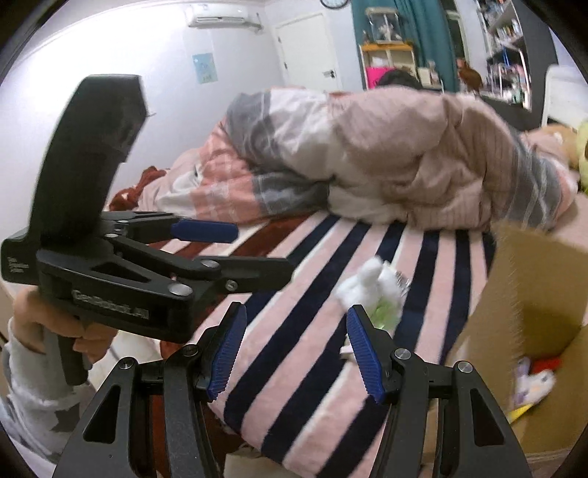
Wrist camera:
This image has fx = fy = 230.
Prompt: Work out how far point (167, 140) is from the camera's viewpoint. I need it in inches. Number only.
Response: 74.2

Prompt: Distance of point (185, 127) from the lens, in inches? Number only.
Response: 78.2

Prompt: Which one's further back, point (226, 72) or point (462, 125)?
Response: point (226, 72)

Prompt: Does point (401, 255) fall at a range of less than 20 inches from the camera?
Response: yes

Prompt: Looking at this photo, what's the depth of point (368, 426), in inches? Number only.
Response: 6.7

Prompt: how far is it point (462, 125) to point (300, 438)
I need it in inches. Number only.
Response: 20.1

